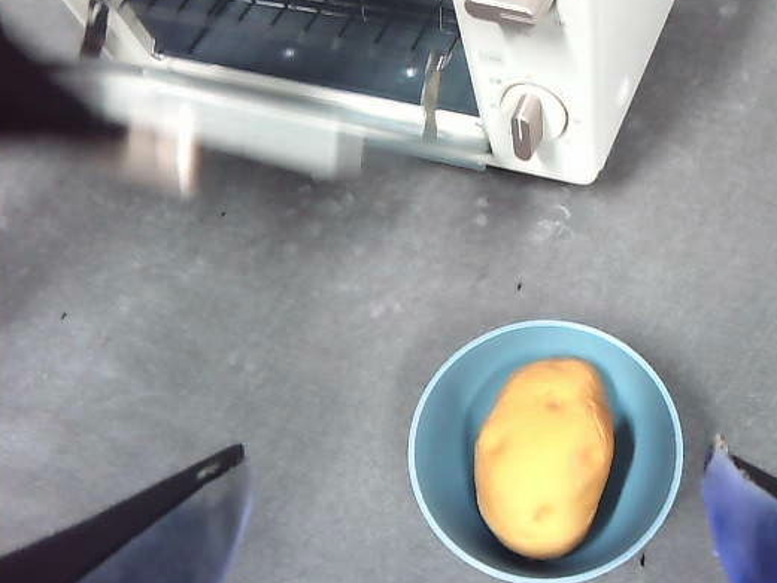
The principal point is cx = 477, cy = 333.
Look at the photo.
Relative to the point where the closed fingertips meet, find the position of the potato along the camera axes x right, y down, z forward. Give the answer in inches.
[1.2, 1.1, 6.2]
